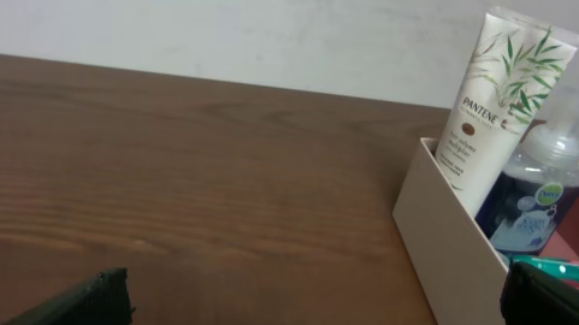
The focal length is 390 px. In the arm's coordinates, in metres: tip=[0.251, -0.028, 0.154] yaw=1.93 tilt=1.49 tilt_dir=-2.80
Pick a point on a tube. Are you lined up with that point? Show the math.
Tube: pixel (524, 53)
Going straight down, the gripper lands: below the image
Error right in the image ≈ 0.146 m
Error up in the image ≈ 0.194 m
Image right, in the arm's axes = (cos(yaw), sin(yaw)) = (cos(1.93), sin(1.93)) = (-0.352, 0.936)
Image up, in the arm's axes = (-sin(yaw), cos(yaw)) = (-0.936, -0.352)
Move = error right × image right + error up × image up = 0.146 × (-0.352, 0.936) + 0.194 × (-0.936, -0.352) = (-0.233, 0.068) m
New position = tip + move = (0.251, -0.028) + (-0.233, 0.068) = (0.018, 0.040) m
Distance to move = √((-0.233)² + 0.068²) = 0.243 m
Lined up (within 0.02 m)? 0.243 ≥ 0.02, so no
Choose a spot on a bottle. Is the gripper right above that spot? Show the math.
Bottle: pixel (539, 185)
Going straight down, the gripper lands: below the image
Error right in the image ≈ 0.210 m
Error up in the image ≈ 0.192 m
Image right, in the arm's axes = (cos(yaw), sin(yaw)) = (cos(1.93), sin(1.93)) = (-0.352, 0.936)
Image up, in the arm's axes = (-sin(yaw), cos(yaw)) = (-0.936, -0.352)
Move = error right × image right + error up × image up = 0.210 × (-0.352, 0.936) + 0.192 × (-0.936, -0.352) = (-0.254, 0.129) m
New position = tip + move = (0.251, -0.028) + (-0.254, 0.129) = (-0.003, 0.101) m
Distance to move = √((-0.254)² + 0.129²) = 0.285 m
Lined up (within 0.02 m)? 0.285 ≥ 0.02, so no
